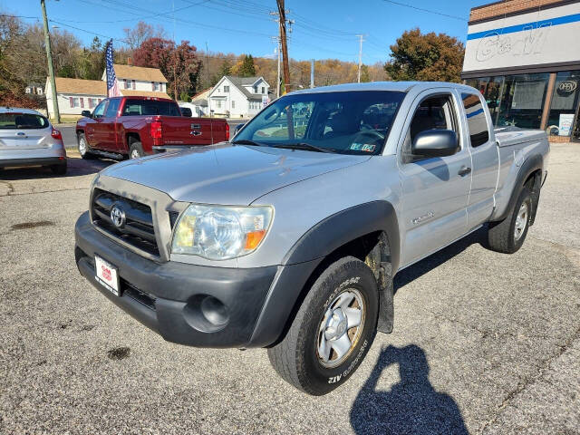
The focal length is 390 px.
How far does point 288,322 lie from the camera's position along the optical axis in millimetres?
2080

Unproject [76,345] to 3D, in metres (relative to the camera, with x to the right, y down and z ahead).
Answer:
(-1.46, 0.88, 2.71)

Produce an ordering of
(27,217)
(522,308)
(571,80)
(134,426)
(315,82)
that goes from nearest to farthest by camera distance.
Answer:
(134,426) < (522,308) < (27,217) < (571,80) < (315,82)

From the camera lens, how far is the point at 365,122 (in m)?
2.92

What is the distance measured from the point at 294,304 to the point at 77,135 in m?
13.1

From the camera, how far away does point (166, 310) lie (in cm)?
193

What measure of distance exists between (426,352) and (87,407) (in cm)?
213

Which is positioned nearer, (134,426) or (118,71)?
(134,426)

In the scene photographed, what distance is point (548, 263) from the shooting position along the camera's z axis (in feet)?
14.5

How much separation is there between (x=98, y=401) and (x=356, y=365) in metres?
1.52

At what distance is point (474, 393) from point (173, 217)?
2006 mm

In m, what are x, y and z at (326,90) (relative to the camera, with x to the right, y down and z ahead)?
(0.33, -1.14, 3.54)

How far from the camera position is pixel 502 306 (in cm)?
340

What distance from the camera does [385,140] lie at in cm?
268

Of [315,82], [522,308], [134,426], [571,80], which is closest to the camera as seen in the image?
[134,426]

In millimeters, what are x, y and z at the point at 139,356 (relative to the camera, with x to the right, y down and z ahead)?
(-1004, 925, 2623)

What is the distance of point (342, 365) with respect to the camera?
2.36 m

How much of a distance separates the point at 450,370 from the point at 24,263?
408 centimetres

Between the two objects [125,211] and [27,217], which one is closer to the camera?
[125,211]

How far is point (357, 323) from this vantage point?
2424 millimetres

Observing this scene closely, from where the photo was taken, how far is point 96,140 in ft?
34.9

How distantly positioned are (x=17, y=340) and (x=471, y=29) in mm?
23078
